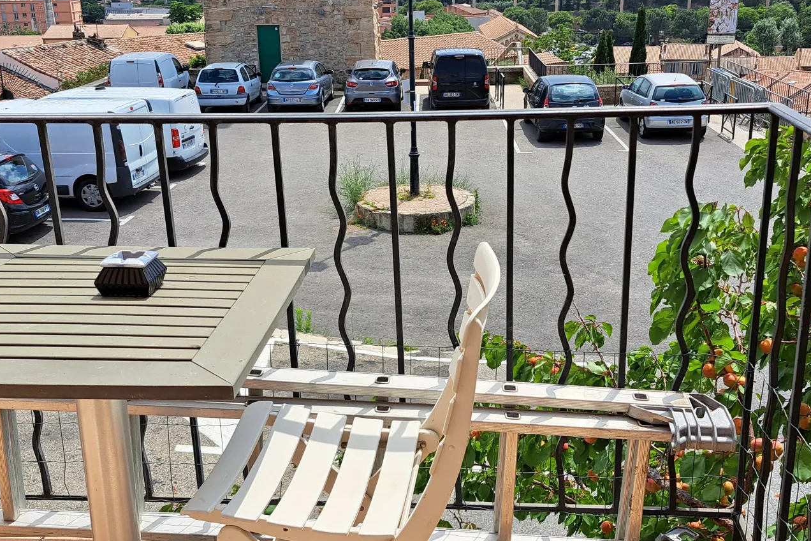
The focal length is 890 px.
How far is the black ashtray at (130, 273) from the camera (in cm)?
180.6
